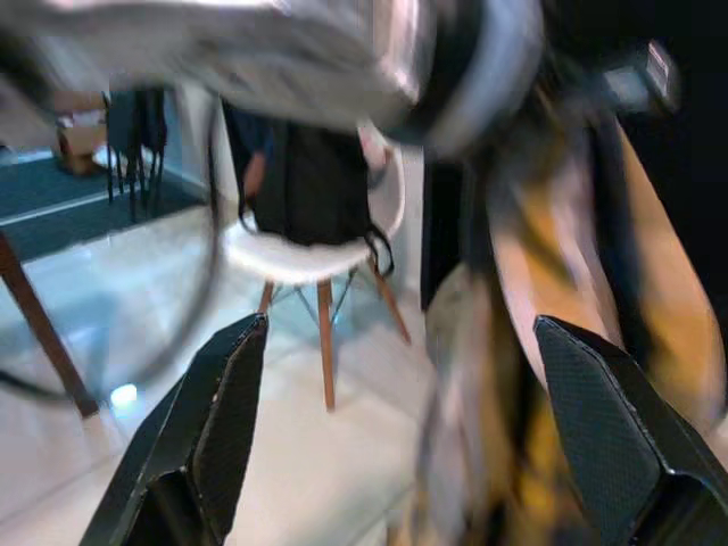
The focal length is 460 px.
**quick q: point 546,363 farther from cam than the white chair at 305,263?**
nope

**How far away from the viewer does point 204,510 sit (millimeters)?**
Roughly 71 millimeters.

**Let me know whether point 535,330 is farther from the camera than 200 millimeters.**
nope

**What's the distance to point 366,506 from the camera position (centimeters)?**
Point 366,506 sits about 96.5 centimeters away.

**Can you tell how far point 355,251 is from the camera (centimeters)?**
104.3 centimeters from the camera.

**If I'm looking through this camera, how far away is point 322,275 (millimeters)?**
I'd estimate 1004 millimeters.

